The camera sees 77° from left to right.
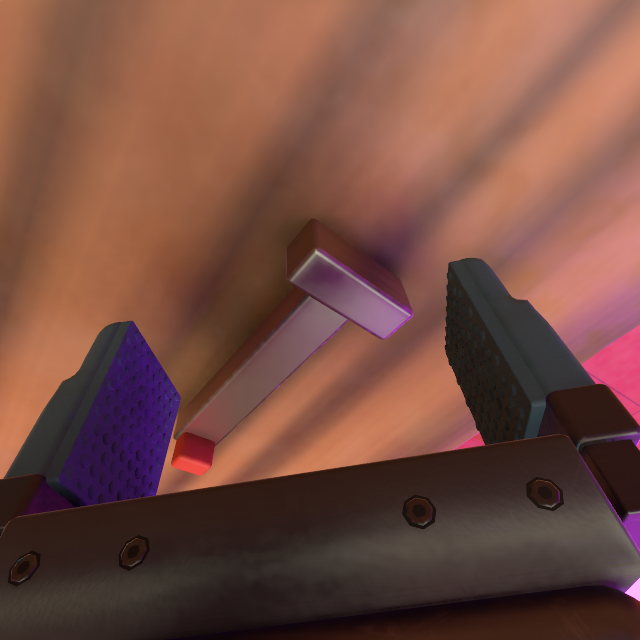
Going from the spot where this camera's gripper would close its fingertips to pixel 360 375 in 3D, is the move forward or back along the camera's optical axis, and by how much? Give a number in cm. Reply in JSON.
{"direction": "forward", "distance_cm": 5.5}

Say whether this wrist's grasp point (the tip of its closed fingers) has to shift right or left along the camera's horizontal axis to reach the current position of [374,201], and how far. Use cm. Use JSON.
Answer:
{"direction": "right", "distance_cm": 2.5}

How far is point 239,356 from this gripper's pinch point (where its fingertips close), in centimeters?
4.2

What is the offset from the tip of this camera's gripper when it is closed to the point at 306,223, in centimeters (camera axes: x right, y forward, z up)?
(0.2, 0.5, 3.8)

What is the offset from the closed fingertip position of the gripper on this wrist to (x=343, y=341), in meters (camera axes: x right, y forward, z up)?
(0.017, 0.041, -0.004)

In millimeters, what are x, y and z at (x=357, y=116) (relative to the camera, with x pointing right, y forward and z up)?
(11, 116, 59)

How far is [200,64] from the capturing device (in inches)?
4.16

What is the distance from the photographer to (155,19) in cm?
9.9

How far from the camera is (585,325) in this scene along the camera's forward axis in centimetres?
17.5

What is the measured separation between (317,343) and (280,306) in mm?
20

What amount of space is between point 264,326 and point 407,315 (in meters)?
0.055

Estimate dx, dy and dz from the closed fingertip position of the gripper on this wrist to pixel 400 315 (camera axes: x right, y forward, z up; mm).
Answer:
(34, 5, 7)

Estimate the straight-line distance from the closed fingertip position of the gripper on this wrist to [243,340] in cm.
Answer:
4.5

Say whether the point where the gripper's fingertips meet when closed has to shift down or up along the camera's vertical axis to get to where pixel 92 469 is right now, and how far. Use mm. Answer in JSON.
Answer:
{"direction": "down", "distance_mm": 29}

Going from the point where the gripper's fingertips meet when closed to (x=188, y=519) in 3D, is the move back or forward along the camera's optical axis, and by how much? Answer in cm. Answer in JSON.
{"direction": "back", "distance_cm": 6.8}

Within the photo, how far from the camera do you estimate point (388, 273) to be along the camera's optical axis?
14.7 centimetres

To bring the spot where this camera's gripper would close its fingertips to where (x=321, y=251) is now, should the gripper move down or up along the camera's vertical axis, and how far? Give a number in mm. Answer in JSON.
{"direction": "up", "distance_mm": 26}

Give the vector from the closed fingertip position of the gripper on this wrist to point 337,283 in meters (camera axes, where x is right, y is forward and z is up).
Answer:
(0.012, -0.005, 0.017)

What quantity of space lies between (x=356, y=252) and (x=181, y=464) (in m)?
0.118

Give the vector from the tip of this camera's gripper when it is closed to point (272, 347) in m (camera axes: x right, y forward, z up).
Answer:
(-0.011, 0.020, -0.005)
